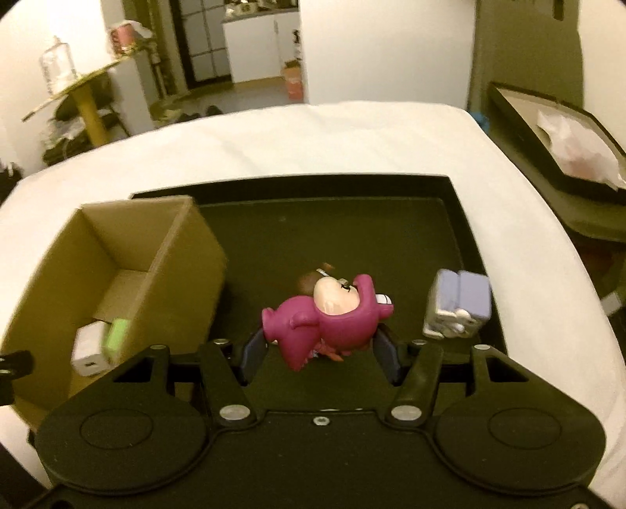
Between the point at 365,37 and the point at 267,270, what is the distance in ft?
4.57

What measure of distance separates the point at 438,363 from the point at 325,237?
219 millimetres

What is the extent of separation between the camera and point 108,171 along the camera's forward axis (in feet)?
1.61

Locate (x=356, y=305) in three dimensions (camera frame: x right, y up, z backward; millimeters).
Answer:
(14, -20, -120)

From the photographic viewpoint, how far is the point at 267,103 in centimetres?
189.4

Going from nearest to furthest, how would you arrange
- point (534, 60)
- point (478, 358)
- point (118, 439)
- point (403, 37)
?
point (118, 439), point (478, 358), point (534, 60), point (403, 37)

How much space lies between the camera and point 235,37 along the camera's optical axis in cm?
189.5

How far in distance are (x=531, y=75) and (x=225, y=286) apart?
84.5cm

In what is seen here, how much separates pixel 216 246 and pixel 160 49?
10.728 ft

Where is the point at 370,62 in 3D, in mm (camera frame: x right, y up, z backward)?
(244, 979, -1210)

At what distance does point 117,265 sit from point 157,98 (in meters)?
3.05

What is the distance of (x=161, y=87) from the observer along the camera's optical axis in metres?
2.35

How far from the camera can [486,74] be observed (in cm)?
53.0

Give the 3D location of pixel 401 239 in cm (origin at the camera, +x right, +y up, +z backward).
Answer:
(7.8, 1.9, -28.1)

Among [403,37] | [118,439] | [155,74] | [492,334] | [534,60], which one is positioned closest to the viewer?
[118,439]

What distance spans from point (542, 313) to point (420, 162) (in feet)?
0.88

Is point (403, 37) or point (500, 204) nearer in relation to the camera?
point (500, 204)

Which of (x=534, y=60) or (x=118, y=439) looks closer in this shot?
(x=118, y=439)

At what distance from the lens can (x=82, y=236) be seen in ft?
0.70

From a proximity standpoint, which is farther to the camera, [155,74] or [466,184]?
[155,74]

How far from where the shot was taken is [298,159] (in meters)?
0.42

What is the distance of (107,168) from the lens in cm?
50.2

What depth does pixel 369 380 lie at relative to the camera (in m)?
0.20
